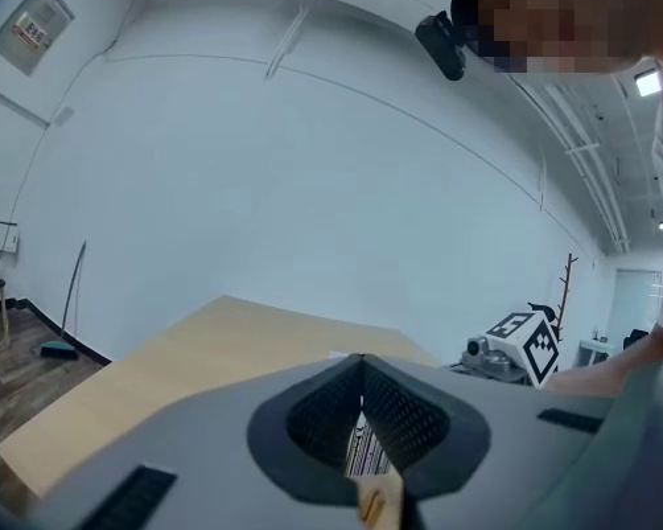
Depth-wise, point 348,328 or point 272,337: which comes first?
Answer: point 272,337
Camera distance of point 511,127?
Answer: 1088 millimetres
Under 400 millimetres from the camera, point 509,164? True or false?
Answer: false
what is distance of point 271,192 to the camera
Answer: 925 millimetres
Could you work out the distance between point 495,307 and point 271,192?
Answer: 1655 millimetres
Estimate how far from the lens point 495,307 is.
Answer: 1167 millimetres
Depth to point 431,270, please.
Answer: 1065 millimetres
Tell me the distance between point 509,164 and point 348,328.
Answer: 1716 millimetres
